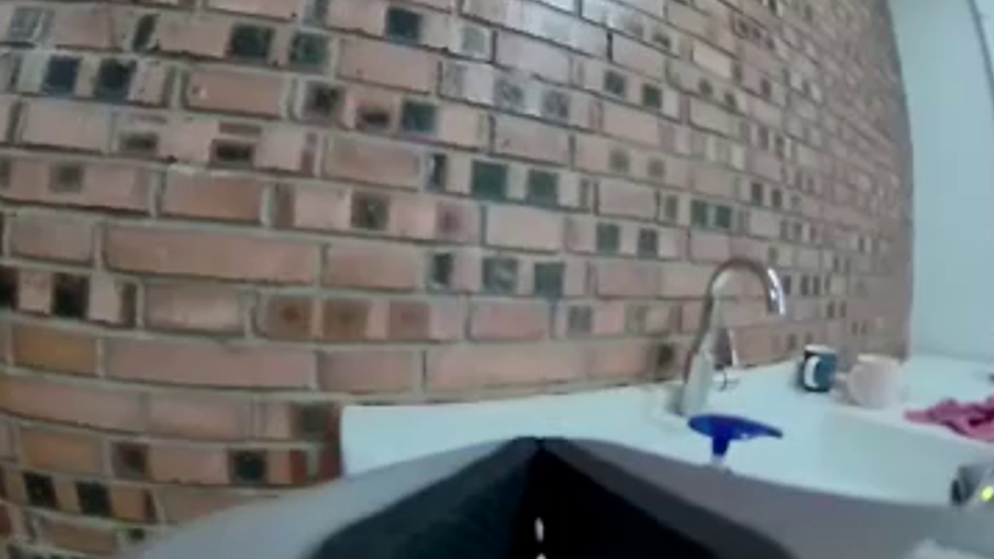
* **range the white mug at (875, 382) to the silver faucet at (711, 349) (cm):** 38
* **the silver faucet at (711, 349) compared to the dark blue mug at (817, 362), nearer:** silver faucet
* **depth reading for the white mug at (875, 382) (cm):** 61
